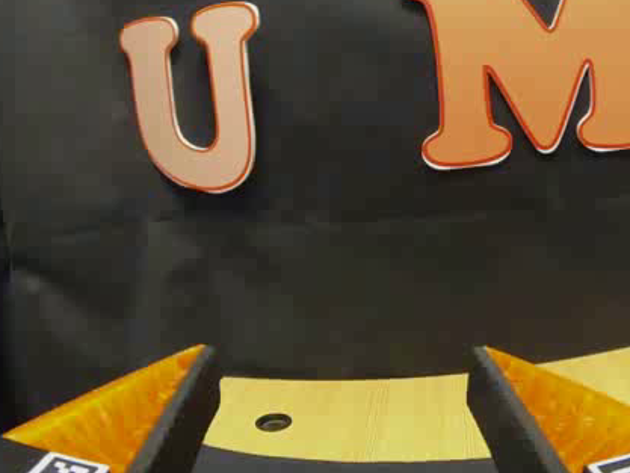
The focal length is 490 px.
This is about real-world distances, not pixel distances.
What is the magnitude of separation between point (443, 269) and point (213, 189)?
368mm

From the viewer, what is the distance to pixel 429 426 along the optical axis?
0.579 m

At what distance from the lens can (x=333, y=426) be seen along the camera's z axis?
617 millimetres

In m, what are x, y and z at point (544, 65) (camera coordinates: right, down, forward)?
(0.297, -0.239, 0.534)

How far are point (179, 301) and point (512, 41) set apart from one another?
0.686m

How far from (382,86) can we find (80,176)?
535mm

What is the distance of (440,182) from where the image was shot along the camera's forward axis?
643 mm

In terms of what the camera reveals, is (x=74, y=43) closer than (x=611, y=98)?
No

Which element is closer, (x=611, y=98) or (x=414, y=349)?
(x=611, y=98)

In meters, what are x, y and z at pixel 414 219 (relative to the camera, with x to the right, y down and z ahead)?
(0.140, -0.024, 0.671)

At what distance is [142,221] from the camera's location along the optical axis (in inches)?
30.86

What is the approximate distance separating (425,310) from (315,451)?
287 millimetres

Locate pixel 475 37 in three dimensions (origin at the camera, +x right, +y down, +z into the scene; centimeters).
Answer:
(20.8, -28.5, 54.6)

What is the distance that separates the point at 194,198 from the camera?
0.750 metres

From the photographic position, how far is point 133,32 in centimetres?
68.3

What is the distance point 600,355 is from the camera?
627 mm

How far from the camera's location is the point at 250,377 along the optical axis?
31.49 inches

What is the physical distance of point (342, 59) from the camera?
62.4 centimetres

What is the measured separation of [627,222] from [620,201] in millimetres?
38

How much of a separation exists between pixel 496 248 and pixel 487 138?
0.604 feet
